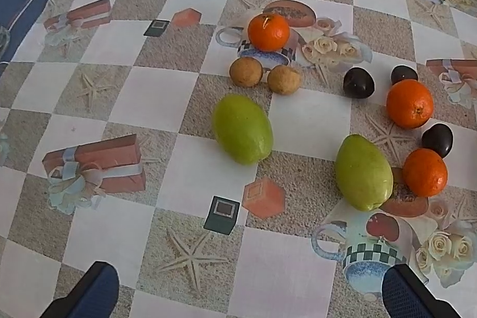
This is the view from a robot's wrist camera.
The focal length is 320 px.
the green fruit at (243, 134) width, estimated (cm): 3.7
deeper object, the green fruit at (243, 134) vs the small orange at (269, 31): small orange
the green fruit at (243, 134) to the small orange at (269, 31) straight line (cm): 10.3
